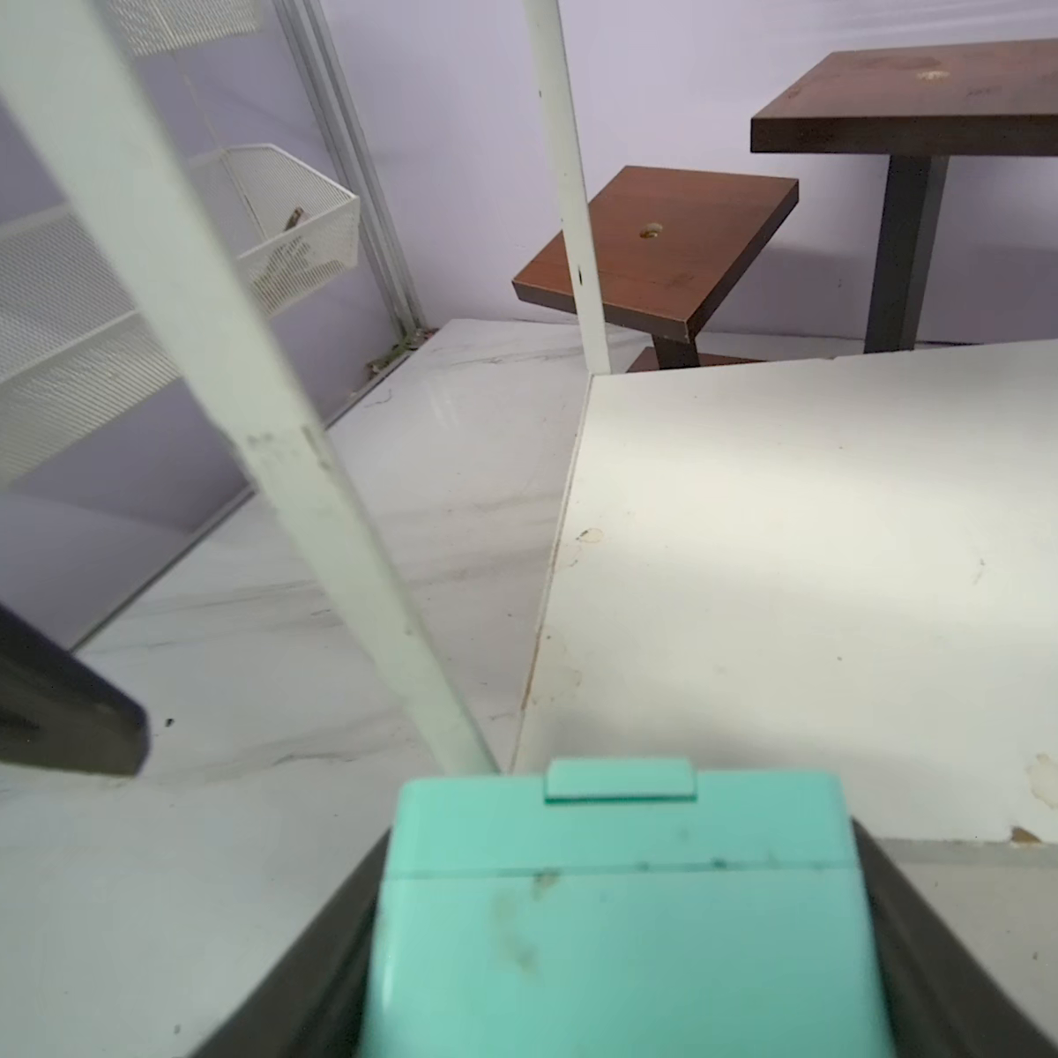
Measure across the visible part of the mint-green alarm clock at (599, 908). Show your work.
Physical size ≈ 5.8 cm
Endpoints: (378, 908), (868, 908)
Apparent size = 868 − 378 = 490 px
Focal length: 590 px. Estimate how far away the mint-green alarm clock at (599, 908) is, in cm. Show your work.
Distance = focal length × physical size ÷ apparent size = 590 × 5.8 ÷ 490 = 7.0 cm
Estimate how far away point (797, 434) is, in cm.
23.5
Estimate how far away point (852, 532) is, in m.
0.195
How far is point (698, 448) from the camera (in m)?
0.237
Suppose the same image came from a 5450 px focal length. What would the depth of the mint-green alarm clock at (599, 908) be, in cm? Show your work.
Distance = focal length × physical size ÷ apparent size = 5450 × 5.8 ÷ 490 = 64.5 cm
